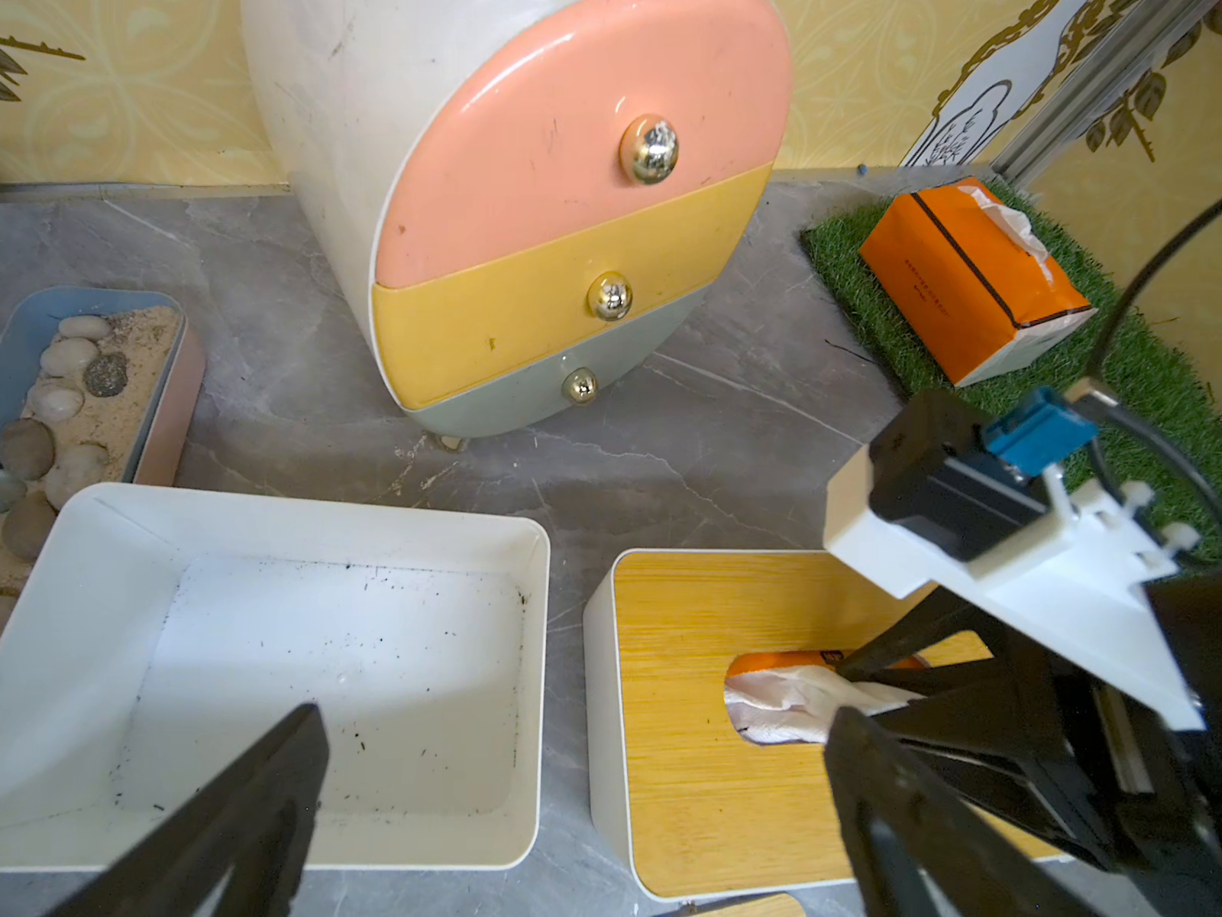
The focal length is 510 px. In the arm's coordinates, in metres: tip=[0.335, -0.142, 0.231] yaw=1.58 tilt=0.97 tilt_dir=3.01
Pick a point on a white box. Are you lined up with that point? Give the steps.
White box: pixel (205, 609)
Spot straight below the gripper: (492, 737)
Offset right in the image: about -0.166 m
Offset up in the image: about 0.062 m
Image right, in the arm's axes = (cos(yaw), sin(yaw)) = (cos(1.58), sin(1.58)) = (-0.009, 1.000)
Image up, in the arm's axes = (-sin(yaw), cos(yaw)) = (-1.000, -0.009)
Move = offset right * image right + offset up * image up = -0.166 * (-0.009, 1.000) + 0.062 * (-1.000, -0.009) = (-0.061, -0.167) m
New position = tip + move = (0.335, -0.142) + (-0.061, -0.167) = (0.274, -0.309) m
Distance to move = sqrt((-0.061)^2 + (-0.167)^2) = 0.178 m
Lined up (within 0.02 m)? 0.178 >= 0.02, so no
